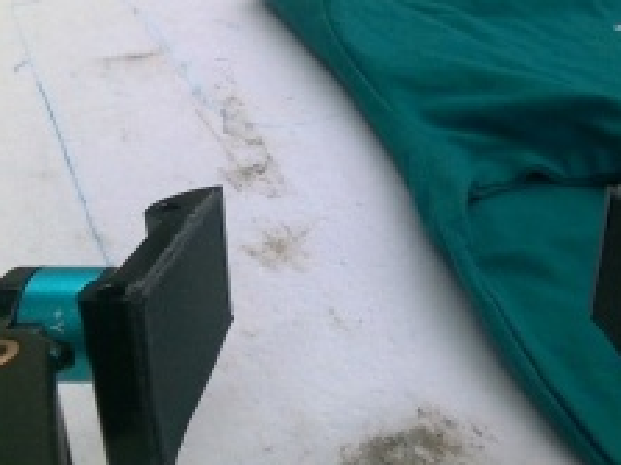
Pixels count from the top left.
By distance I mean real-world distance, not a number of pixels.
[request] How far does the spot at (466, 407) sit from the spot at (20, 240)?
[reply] 13.1 centimeters
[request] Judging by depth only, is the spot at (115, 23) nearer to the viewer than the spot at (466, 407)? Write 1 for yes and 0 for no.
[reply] 0
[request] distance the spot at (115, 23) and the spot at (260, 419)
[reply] 22.0 centimeters
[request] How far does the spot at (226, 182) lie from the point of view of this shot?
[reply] 19.7 centimeters
